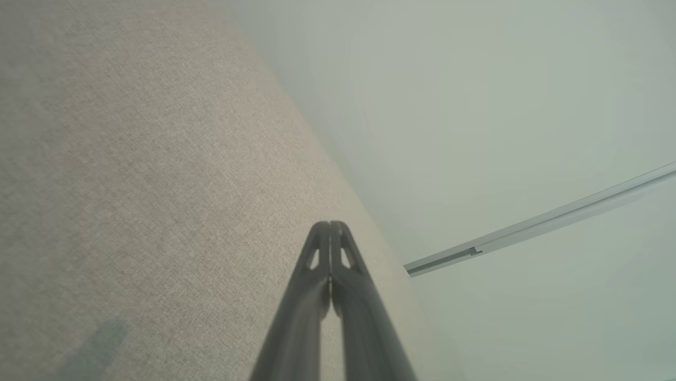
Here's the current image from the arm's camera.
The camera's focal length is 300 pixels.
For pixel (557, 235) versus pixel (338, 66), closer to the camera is pixel (338, 66).
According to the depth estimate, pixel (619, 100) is 24.7 inches from the camera.
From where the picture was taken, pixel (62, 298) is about 4.8 inches away.
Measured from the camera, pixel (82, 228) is 5.5 inches away.
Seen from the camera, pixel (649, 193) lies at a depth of 28.1 inches.
